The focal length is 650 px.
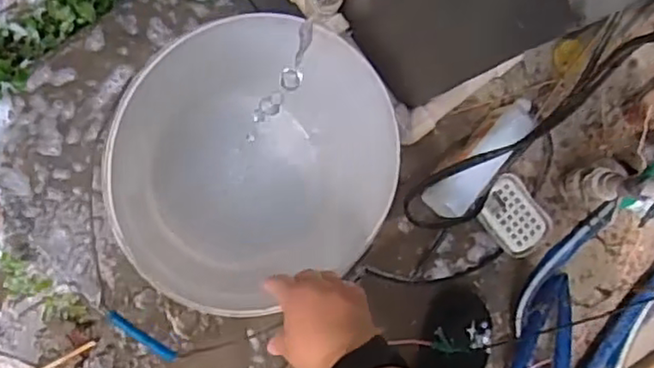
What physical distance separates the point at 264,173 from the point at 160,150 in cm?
16.1

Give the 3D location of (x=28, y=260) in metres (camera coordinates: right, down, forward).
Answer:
(-0.459, 0.117, 0.998)

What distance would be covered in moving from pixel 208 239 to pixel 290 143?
0.196 m

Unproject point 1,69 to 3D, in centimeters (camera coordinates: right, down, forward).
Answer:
(-47.5, -16.6, 94.5)

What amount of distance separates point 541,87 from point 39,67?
0.811m

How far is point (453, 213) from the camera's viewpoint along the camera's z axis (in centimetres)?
101.1

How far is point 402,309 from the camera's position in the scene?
1066 millimetres

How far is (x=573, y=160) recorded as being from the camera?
116.8 centimetres

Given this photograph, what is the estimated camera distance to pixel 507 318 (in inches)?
43.15

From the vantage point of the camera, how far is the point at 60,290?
39.27 inches

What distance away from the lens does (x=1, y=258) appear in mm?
989

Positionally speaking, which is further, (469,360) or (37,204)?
(469,360)

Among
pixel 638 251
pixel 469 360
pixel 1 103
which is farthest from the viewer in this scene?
pixel 638 251

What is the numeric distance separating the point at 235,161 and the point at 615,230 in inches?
26.20

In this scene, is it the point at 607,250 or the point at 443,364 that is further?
the point at 607,250

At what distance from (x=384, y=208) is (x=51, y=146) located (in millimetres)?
535

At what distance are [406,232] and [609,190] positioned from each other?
31.8 cm

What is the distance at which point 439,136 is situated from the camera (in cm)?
108.8

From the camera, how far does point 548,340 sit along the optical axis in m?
1.099

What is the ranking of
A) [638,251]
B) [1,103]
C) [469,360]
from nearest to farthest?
[1,103] → [469,360] → [638,251]

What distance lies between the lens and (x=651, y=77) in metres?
1.173

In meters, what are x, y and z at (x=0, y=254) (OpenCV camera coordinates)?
(-0.498, 0.107, 0.989)

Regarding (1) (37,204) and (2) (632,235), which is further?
(2) (632,235)
